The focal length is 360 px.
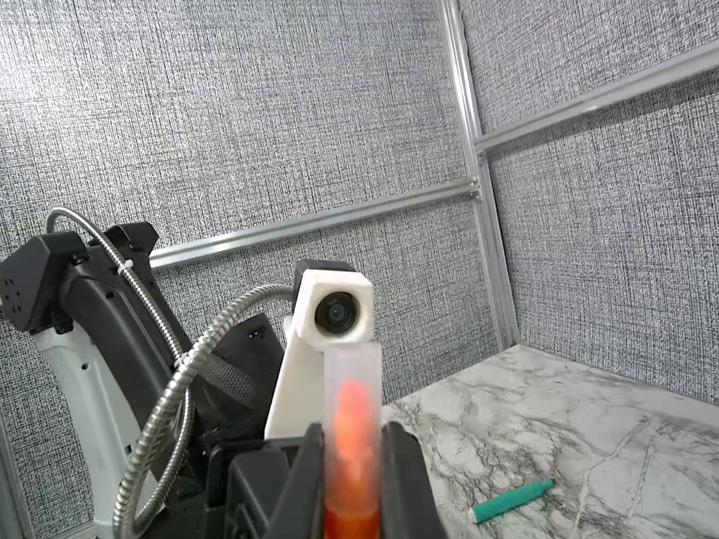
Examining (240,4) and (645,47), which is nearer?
(645,47)

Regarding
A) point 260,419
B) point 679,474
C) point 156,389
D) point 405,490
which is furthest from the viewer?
point 679,474

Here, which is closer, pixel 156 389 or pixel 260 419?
pixel 260 419

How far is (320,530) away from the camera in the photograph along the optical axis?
77 millimetres

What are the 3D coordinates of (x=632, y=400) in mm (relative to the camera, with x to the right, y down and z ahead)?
(444, 197, 606)

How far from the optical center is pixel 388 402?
0.858 meters

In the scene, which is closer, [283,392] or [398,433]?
[398,433]

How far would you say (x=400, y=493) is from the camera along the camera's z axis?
7.2 centimetres

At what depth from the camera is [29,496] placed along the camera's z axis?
617 millimetres

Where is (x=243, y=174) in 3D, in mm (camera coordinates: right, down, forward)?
(-234, -179, 715)

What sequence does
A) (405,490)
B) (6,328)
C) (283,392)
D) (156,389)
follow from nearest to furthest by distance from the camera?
(405,490) < (283,392) < (156,389) < (6,328)

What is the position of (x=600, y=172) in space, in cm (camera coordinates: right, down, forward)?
(45.1, -17.2, 66.8)

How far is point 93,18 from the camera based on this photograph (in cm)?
60.5

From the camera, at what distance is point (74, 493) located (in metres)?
0.640

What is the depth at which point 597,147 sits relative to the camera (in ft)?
2.168

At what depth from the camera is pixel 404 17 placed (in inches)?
32.26

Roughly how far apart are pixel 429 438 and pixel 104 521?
0.459 m

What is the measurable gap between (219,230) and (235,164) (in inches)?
4.96

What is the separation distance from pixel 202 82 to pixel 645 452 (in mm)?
902

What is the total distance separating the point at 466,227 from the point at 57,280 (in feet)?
2.694

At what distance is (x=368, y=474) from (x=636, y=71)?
736mm

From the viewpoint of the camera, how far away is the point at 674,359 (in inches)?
24.79

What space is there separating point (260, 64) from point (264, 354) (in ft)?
2.179
